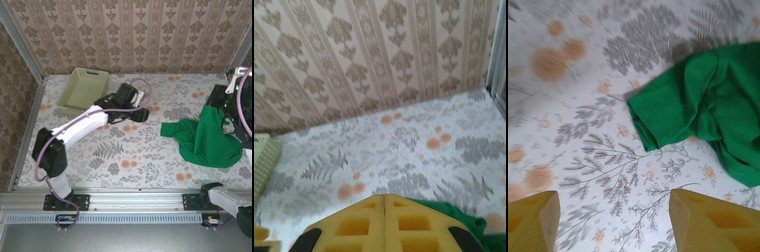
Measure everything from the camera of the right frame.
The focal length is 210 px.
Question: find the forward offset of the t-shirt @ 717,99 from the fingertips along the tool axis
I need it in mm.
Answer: Roughly 201mm ahead of the tips.

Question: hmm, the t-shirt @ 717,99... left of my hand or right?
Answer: Looks like right.

